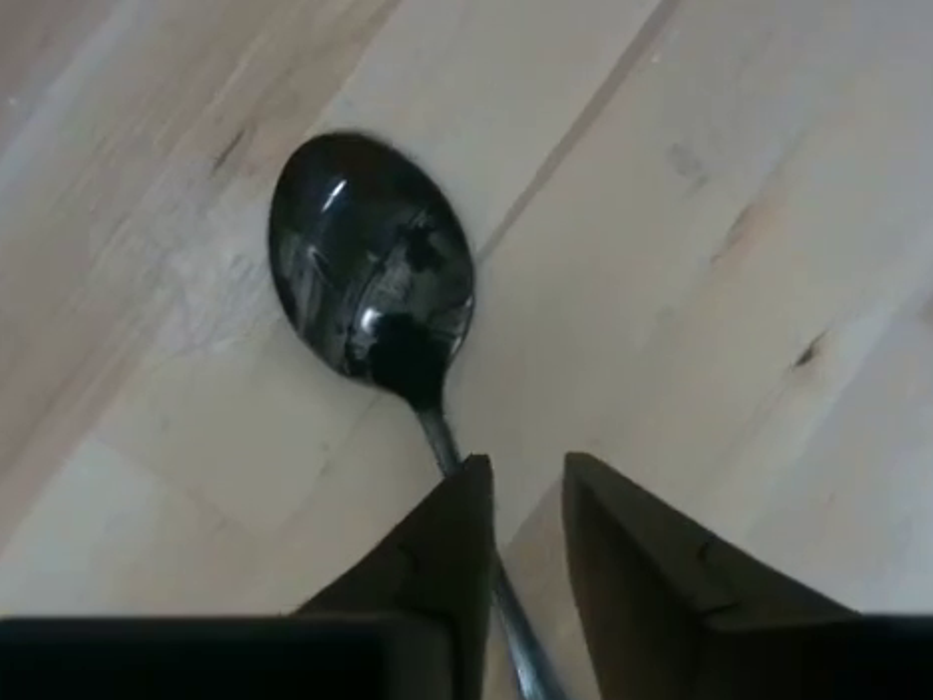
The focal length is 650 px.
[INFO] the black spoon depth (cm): 13
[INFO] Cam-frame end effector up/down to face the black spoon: up
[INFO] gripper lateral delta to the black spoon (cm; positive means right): -3
